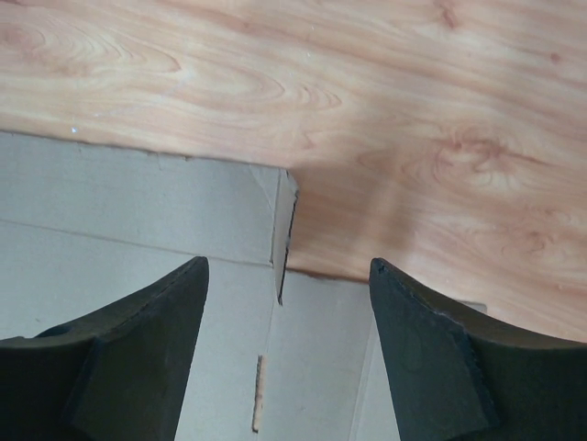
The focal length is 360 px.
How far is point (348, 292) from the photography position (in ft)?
0.705

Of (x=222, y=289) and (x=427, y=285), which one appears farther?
(x=222, y=289)

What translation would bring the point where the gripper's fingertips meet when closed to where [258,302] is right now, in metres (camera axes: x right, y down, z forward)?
(-0.014, 0.034, 0.076)

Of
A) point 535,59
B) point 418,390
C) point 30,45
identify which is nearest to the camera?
point 418,390

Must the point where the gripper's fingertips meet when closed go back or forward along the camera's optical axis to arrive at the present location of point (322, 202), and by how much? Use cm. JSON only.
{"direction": "forward", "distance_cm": 5.8}

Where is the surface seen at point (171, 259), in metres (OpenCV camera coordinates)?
(-0.077, 0.027, 0.230)

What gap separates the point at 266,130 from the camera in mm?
204

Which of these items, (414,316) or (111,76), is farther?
(111,76)

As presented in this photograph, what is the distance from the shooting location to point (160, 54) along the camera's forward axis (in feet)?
0.673

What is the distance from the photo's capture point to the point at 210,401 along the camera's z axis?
9.67 inches

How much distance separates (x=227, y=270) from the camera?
0.225 meters

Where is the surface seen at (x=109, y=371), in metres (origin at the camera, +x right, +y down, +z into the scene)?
(-0.036, 0.030, 0.070)

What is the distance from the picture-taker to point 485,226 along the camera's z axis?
0.195 m

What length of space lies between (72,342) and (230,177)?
15.7 cm

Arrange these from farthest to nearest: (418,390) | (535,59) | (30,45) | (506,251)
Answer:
(30,45), (506,251), (535,59), (418,390)

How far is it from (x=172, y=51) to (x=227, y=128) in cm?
5.3

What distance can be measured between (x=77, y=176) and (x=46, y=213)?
37mm

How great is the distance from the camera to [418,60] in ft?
0.604

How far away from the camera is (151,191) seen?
0.223m

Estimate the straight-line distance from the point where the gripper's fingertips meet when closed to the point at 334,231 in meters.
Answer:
0.069

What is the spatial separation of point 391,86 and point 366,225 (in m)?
0.076

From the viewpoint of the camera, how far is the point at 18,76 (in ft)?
0.729

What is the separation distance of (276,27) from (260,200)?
96 millimetres

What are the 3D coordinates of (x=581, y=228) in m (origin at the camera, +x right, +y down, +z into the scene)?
(0.154, 0.005, 0.187)

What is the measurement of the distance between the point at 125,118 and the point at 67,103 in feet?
0.132

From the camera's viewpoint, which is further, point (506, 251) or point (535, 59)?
point (506, 251)

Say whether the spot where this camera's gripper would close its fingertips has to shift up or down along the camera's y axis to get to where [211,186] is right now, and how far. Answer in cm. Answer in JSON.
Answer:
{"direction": "up", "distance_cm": 3.8}
